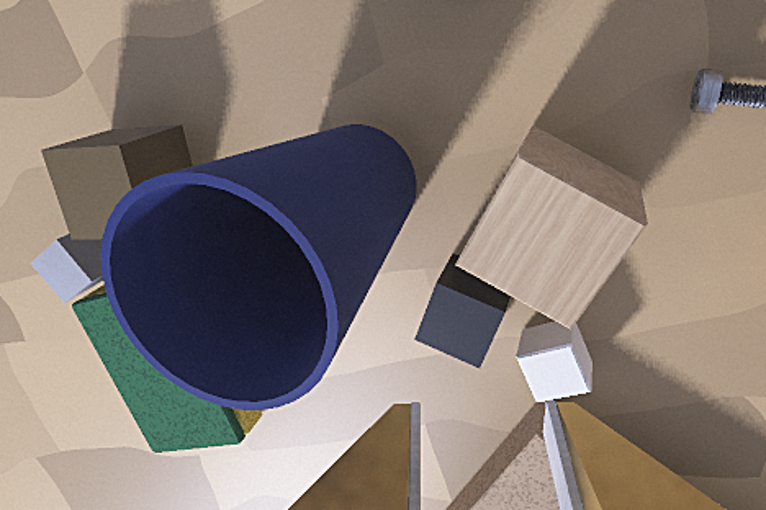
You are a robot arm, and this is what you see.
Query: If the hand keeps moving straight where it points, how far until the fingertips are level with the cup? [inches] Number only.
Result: 4.0
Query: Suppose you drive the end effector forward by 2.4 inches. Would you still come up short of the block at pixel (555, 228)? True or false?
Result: true
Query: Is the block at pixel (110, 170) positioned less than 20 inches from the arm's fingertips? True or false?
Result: true
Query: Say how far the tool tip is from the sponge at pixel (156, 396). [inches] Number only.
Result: 10.1
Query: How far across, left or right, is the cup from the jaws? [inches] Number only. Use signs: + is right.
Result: -3.1
